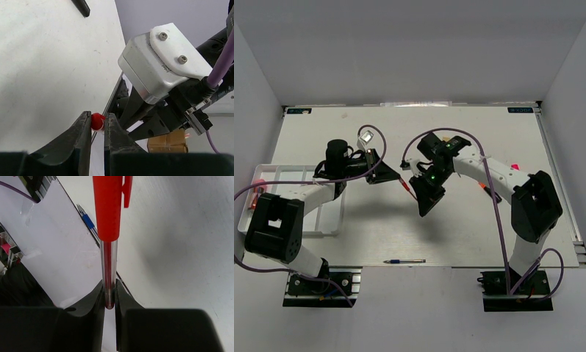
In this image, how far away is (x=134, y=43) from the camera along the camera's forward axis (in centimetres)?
13.6

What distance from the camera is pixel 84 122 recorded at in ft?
0.387

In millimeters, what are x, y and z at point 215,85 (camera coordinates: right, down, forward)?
(65, -1, 144)

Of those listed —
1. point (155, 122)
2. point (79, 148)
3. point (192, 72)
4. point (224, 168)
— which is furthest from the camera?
point (155, 122)

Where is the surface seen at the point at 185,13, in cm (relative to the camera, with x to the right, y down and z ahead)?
(22.3, -24.1, 70.7)

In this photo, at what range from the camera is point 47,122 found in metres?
0.340

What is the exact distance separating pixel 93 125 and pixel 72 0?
1.174ft

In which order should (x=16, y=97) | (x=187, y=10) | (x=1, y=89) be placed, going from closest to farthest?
(x=1, y=89)
(x=16, y=97)
(x=187, y=10)

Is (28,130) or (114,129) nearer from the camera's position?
(114,129)

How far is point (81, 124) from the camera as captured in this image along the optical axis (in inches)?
4.58

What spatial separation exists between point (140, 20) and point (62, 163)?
748mm

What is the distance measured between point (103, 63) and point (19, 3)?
29.2 cm

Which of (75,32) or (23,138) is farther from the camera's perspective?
(75,32)

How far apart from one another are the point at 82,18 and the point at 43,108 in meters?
0.233

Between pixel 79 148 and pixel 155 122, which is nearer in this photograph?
pixel 79 148

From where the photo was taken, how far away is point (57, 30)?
38.3 centimetres

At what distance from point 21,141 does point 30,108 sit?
0.156 feet

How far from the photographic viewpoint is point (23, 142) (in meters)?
0.290

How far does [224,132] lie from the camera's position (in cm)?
97.6

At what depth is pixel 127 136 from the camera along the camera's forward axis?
0.099 metres

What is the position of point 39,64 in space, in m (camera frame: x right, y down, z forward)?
(-0.122, -0.037, 0.332)

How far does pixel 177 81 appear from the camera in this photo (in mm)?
132

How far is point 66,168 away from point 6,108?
241 millimetres
